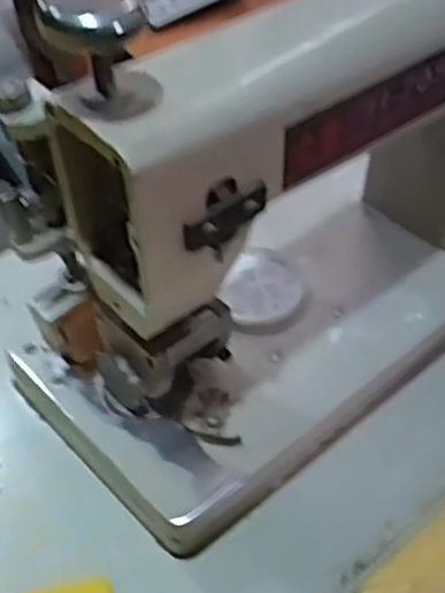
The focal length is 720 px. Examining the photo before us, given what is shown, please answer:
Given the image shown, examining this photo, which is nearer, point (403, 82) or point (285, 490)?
point (403, 82)

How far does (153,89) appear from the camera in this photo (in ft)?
1.347

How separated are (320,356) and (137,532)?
205 mm

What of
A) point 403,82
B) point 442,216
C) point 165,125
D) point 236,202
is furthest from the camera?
point 442,216

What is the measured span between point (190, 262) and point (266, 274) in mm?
220

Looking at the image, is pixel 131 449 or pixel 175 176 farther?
pixel 131 449

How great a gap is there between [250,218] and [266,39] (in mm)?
108

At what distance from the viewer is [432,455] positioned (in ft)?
1.863

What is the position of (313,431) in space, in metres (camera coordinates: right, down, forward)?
(0.074, 0.109, 0.572)

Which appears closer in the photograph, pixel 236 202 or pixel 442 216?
pixel 236 202

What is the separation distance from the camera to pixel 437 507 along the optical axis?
544 mm

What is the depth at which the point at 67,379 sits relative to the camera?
583mm

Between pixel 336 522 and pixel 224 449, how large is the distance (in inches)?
4.31

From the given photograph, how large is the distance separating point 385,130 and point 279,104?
10.3cm

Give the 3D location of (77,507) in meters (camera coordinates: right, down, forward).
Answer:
(-0.113, 0.164, 0.549)

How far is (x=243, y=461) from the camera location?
1.709 feet

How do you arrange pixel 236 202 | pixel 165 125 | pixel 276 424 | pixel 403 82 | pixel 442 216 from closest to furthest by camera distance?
pixel 165 125 → pixel 236 202 → pixel 403 82 → pixel 276 424 → pixel 442 216

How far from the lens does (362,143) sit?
492 mm

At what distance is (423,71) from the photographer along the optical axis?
501 millimetres

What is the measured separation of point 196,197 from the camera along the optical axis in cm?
41.9

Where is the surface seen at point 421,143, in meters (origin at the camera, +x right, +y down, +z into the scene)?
(0.176, -0.133, 0.650)

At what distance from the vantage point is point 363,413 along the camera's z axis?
61.8cm

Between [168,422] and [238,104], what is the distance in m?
0.244
